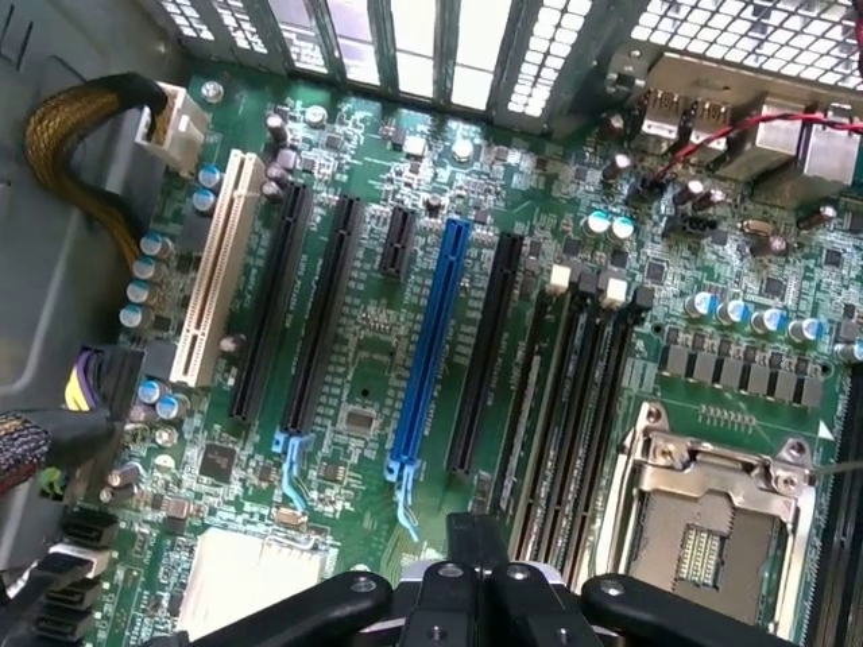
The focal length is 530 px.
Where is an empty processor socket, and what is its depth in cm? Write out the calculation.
Position in the image: (708, 541)
Opposite edges: (611, 492), (807, 541)
Span in pixels = sqrt((807 - 611)^2 + (541 - 492)^2) = 202 px
Physical span: about 7.7 cm
Depth = focal length * physical span / span in pixels = 530 * 7.7 / 202 = 20.2 cm
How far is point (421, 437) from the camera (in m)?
0.20
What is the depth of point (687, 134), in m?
0.20
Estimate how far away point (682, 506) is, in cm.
19.5
